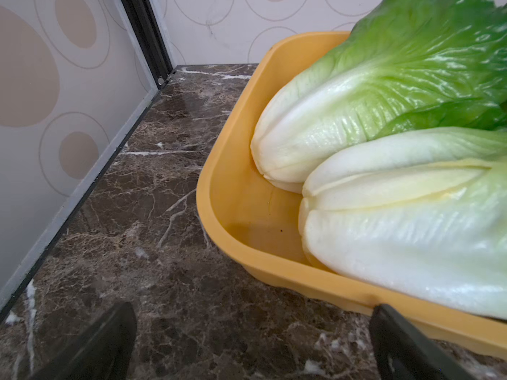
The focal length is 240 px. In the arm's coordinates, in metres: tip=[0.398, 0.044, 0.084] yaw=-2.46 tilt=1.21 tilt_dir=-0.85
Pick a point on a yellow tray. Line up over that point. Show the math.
Yellow tray: at (248, 211)
Spot straight below the gripper: (265, 353)
Gap right in the picture ≈ -0.010 m
Gap up in the picture ≈ 0.096 m
Picture right, in the arm's axes = (cos(yaw), sin(yaw)) = (cos(-2.46), sin(-2.46)) = (-0.777, -0.630)
Picture up, in the arm's axes = (-sin(yaw), cos(yaw)) = (0.630, -0.777)
Move = gap right × picture right + gap up × picture up = -0.010 × (-0.777, -0.630) + 0.096 × (0.630, -0.777) = (0.068, -0.068) m
Target = tip + move = (0.398, 0.044) + (0.068, -0.068) = (0.466, -0.024) m
Distance to move = √(0.068² + (-0.068)²) = 0.096 m
Lined up already (within 0.02 m)? 0.096 ≥ 0.02, so no
